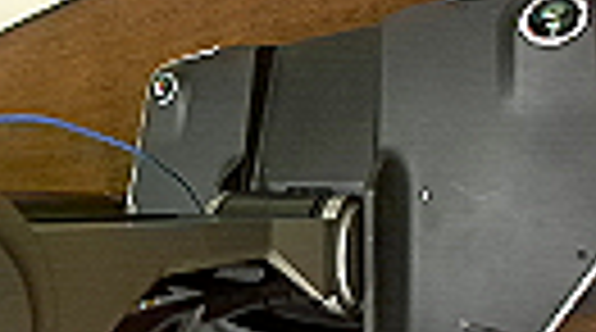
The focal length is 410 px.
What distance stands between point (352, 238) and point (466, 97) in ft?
0.650

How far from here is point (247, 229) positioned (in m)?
0.316

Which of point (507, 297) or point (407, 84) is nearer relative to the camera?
point (507, 297)

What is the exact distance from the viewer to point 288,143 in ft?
1.947

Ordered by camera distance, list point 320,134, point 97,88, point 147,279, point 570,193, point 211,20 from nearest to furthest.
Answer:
point 147,279
point 570,193
point 320,134
point 211,20
point 97,88

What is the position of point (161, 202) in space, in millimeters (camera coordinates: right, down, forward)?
(-219, 58, 649)

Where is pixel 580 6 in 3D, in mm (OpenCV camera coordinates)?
(274, -156, 419)

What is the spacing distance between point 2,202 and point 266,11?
31.72 inches

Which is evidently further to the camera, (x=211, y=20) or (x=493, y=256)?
(x=211, y=20)

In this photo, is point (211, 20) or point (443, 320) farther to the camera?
point (211, 20)

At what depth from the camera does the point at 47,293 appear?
154 millimetres

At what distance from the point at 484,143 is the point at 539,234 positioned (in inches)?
3.97

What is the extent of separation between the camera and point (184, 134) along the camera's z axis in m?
0.649

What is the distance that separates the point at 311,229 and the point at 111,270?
208 millimetres

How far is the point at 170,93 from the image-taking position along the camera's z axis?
0.668 metres

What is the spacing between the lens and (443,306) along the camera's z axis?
1.414 feet

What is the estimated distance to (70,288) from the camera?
0.585 ft

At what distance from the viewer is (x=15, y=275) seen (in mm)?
139

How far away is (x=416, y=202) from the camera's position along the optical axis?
1.501 feet

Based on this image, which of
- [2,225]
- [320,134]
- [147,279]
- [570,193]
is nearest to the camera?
[2,225]

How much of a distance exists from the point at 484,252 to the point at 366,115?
0.212 meters

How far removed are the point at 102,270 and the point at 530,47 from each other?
447 millimetres

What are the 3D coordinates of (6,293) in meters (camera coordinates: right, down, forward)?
(-0.101, 0.044, 0.137)
